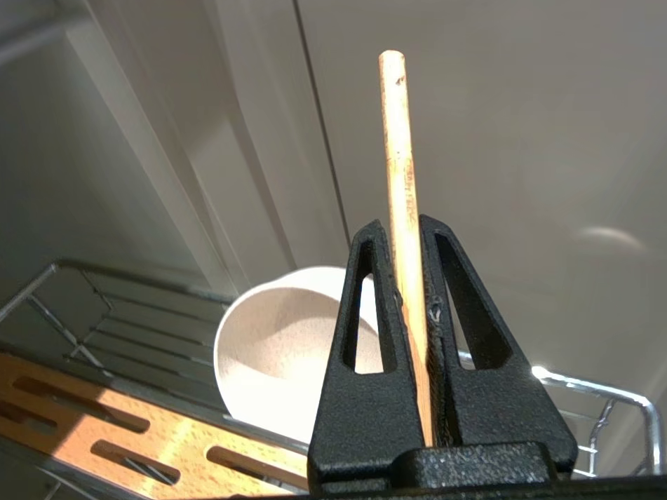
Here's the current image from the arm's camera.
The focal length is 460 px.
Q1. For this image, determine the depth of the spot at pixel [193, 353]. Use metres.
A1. About 0.403 metres

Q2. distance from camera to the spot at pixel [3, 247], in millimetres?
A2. About 406 millimetres

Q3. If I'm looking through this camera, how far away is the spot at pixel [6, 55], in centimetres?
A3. About 23.4 centimetres

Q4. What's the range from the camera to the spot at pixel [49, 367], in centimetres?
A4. About 32.0 centimetres

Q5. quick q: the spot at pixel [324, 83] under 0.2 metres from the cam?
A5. No

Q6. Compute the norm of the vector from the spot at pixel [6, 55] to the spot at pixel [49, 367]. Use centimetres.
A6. About 19.4 centimetres

